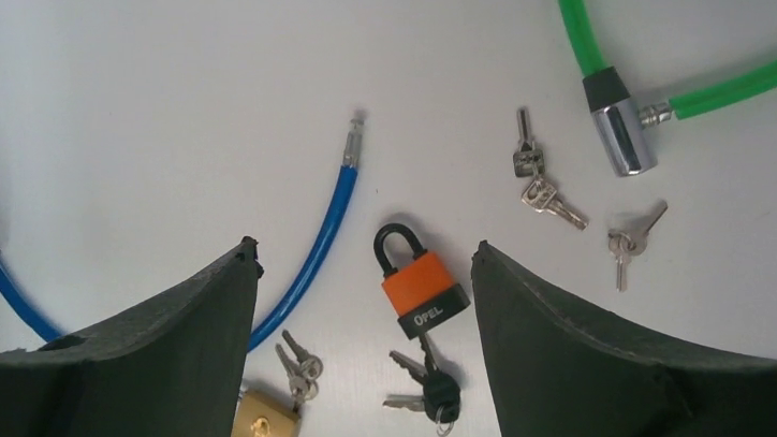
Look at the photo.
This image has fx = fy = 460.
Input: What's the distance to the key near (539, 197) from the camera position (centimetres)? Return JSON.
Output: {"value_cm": 28.1}
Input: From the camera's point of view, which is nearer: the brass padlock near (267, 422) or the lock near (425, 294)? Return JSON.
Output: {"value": "lock"}
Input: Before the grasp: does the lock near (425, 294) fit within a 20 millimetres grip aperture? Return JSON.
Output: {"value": false}
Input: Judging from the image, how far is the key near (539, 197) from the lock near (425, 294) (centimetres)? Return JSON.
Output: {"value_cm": 9.2}
